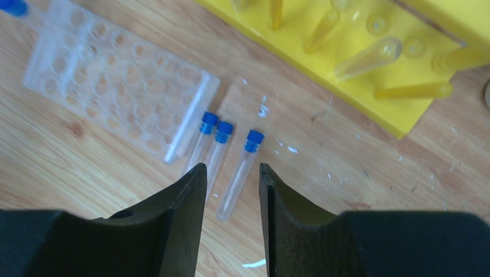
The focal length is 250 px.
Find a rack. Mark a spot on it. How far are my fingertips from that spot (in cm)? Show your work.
Where the fingertips would meet: at (232, 169), depth ~ 14.9 cm
Rack: at (115, 81), depth ~ 21.9 cm
Ahead = object depth - fingertip depth = 21.9 - 14.9 = 7.0 cm
Right of the fingertips ~ -10.7 cm
Down from the fingertips ~ -6.9 cm
Total distance = sqrt(ahead**2 + right**2 + down**2) = sqrt(7.0**2 + (-10.7)**2 + (-6.9)**2) = 14.5 cm
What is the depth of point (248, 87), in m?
0.210
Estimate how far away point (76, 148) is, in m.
0.231
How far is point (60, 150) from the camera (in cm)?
23.3
